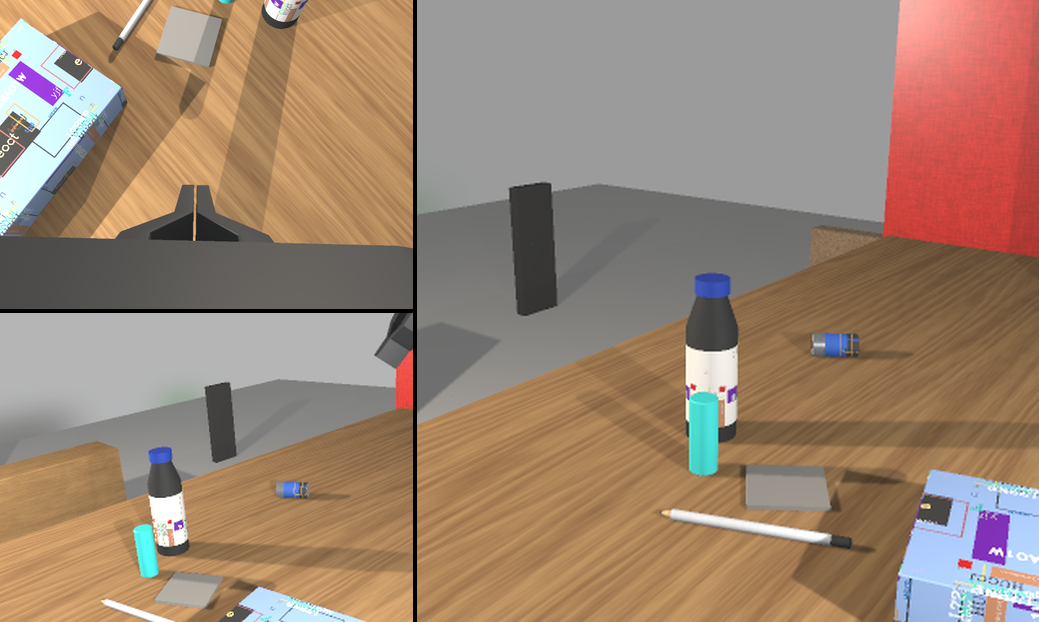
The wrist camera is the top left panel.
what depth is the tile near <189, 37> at 435 millimetres
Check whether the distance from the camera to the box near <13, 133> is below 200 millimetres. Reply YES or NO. NO
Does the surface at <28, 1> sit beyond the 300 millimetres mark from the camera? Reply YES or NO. YES
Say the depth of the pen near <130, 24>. 428 millimetres
